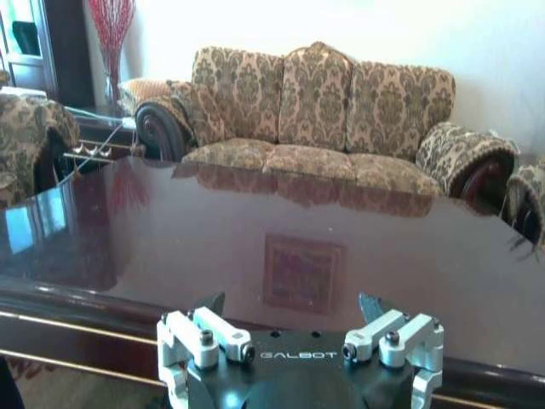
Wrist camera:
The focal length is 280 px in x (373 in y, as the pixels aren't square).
front-most of pixel <144, 221>, pixel <263, 100>: Pixel <144, 221>
pixel <499, 54> camera distance: 2.22 m
more distant: pixel <246, 158> or the table at <255, 230>: Pixel <246, 158>
pixel <175, 198> depth (from camera): 1.03 m
pixel <114, 60> depth (from camera): 2.50 m
the table at <255, 230> distance from pixel <263, 100>: 1.56 m
distance from camera to pixel <88, 47>: 2.68 m
